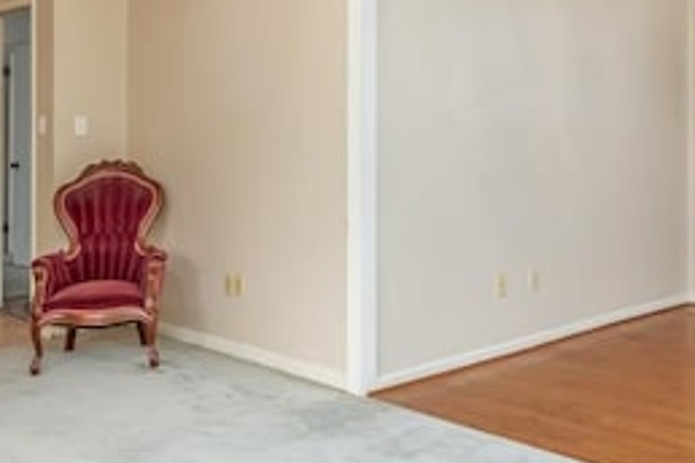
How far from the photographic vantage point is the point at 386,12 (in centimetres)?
434

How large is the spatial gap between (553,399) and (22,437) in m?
2.29

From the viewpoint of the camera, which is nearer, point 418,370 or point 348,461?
point 348,461

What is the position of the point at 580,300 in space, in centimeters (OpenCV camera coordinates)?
(144, 42, 550)

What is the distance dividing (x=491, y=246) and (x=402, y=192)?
2.36 ft

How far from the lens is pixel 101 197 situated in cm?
535

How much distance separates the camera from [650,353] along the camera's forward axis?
16.3 feet

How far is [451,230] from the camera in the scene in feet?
15.5

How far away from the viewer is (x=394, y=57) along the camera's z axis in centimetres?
439

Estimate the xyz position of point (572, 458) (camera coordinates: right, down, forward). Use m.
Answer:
(0.86, 0.86, 3.46)

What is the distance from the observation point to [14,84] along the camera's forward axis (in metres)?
7.82

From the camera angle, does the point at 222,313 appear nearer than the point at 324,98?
No

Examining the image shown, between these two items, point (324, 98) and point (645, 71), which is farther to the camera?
point (645, 71)

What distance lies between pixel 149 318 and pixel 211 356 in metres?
0.42

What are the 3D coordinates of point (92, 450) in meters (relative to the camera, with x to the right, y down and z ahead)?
(-0.97, 0.84, 3.70)

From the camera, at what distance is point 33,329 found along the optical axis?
4.83 metres

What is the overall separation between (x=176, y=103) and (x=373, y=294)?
6.17ft

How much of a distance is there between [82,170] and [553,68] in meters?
2.91

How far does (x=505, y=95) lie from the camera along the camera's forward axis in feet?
16.1

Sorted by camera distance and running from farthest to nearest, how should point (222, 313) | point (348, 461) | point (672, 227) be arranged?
point (672, 227), point (222, 313), point (348, 461)

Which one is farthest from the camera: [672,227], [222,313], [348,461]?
[672,227]

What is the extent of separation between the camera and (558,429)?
381 centimetres

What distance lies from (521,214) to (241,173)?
62.1 inches
